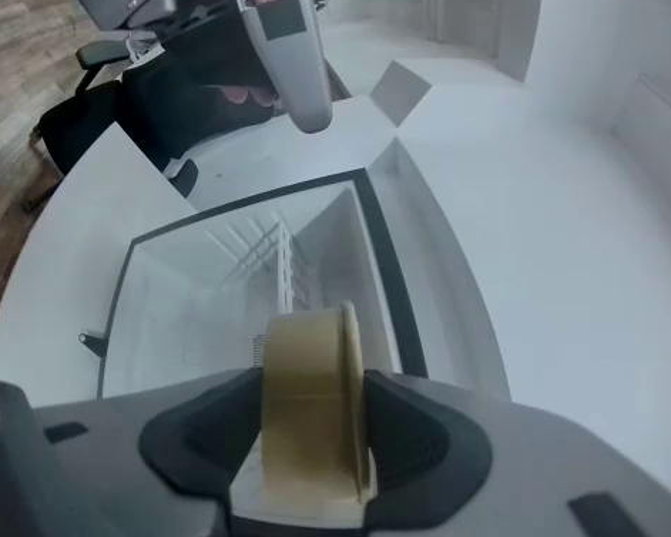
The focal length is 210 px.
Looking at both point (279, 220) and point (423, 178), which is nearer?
point (279, 220)

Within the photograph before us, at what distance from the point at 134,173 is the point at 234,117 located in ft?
2.06

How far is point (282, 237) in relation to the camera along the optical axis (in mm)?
318

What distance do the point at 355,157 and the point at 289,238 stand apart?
2.131 feet

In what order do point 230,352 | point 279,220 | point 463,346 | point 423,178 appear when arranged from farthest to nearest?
point 423,178 → point 463,346 → point 230,352 → point 279,220

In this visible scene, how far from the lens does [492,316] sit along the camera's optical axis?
0.44 metres

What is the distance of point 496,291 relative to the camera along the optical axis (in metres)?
0.46

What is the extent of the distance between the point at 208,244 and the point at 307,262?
0.20 meters

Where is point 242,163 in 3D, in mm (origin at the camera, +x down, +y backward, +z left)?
(-443, -796, 379)

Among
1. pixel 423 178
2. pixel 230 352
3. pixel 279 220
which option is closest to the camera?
pixel 279 220

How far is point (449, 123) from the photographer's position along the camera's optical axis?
724mm

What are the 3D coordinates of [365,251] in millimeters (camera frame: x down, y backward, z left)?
(-20, -247, -35)

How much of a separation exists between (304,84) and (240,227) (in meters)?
0.28

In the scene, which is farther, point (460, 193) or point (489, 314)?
point (460, 193)

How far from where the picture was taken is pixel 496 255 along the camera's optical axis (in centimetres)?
49.8

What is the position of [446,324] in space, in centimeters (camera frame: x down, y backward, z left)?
(16.4, -60.1, -33.4)

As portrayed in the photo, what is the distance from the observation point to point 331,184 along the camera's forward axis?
0.944ft

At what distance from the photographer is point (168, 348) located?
0.34 m

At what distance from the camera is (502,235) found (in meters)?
0.52

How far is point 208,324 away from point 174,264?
16.2cm

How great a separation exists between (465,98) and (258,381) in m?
1.03

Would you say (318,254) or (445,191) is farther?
(445,191)

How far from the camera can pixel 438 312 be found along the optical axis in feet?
2.04
